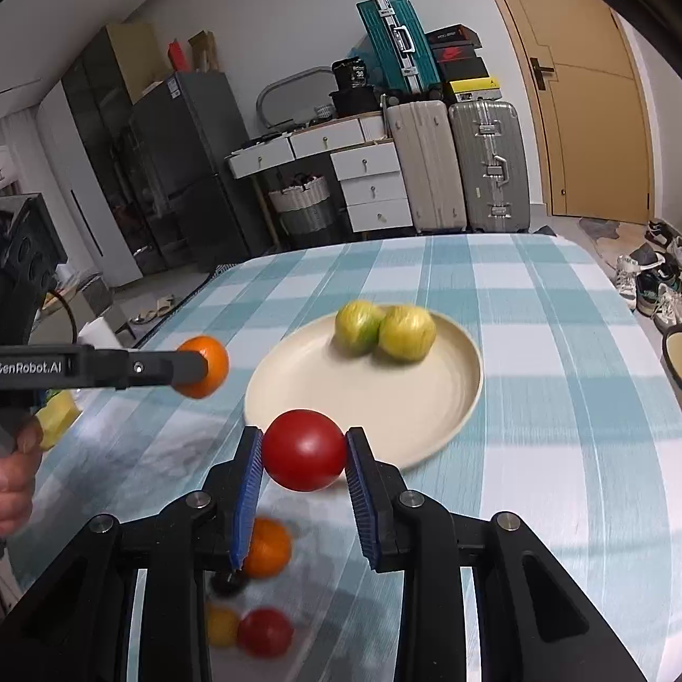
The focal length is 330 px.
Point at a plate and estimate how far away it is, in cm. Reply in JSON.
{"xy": [394, 411], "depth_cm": 24.4}
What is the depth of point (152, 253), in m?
2.557
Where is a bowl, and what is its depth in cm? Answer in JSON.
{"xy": [358, 398], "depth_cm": 26.7}
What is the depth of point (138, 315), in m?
2.053
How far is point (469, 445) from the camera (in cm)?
20.1
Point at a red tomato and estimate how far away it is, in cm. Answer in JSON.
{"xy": [304, 451], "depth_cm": 10.7}
